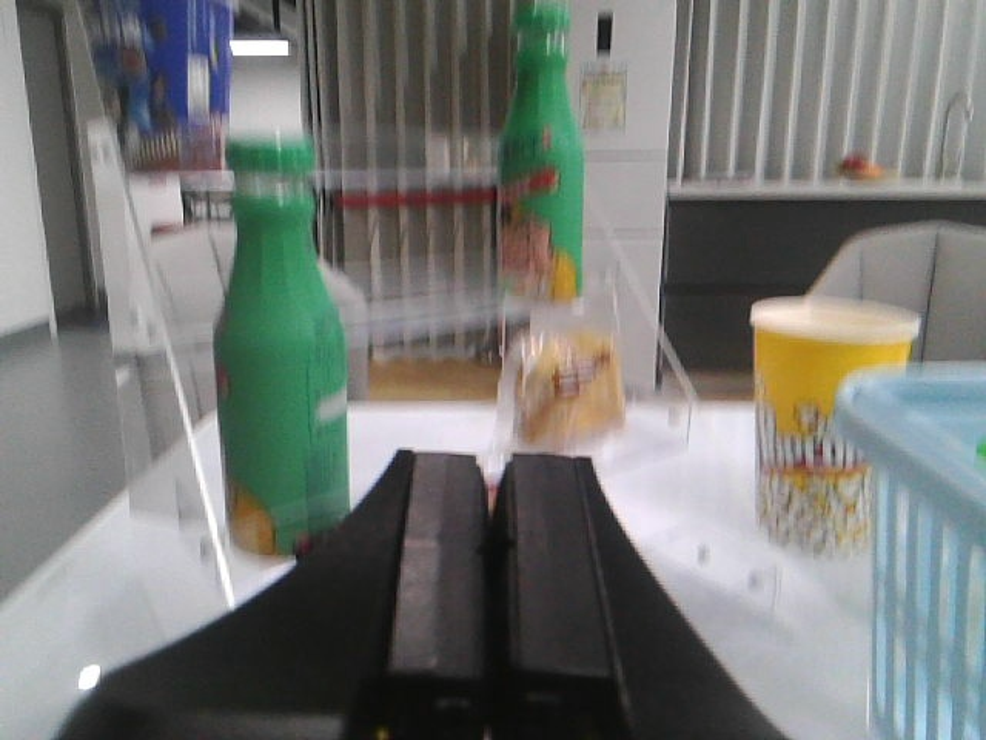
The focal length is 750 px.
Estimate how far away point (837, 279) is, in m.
1.67
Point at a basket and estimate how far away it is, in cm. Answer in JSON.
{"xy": [918, 651], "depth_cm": 35.0}
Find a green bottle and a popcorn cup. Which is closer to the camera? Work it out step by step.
Green bottle: pixel (279, 330), depth ≈ 37.0 cm
Popcorn cup: pixel (809, 339), depth ≈ 55.4 cm
Depths: 37.0 < 55.4
Answer: green bottle
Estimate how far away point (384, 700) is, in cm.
7.1
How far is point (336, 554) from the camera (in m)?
0.09
